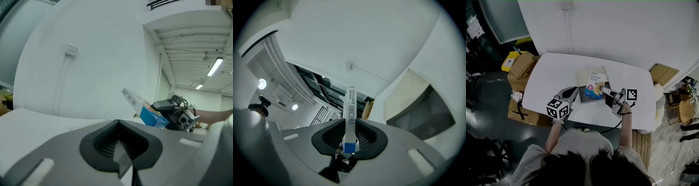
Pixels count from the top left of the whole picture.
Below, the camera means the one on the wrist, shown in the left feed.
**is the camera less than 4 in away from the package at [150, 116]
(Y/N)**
N

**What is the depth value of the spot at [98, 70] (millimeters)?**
613 mm

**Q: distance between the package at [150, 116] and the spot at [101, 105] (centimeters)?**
61.7 cm

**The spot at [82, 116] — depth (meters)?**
0.587 m

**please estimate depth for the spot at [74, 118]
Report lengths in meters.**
0.539 m

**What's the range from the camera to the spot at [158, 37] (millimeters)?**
1244 mm

